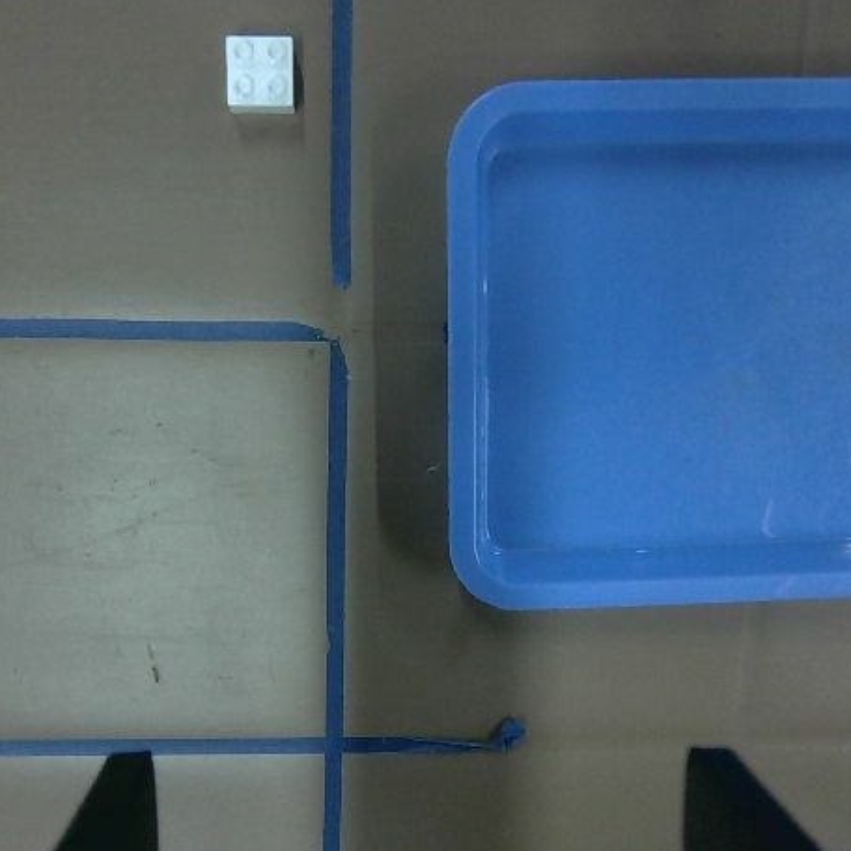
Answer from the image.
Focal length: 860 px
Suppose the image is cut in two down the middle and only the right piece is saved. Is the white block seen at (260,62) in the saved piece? no
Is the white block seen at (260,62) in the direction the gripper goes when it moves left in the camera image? yes
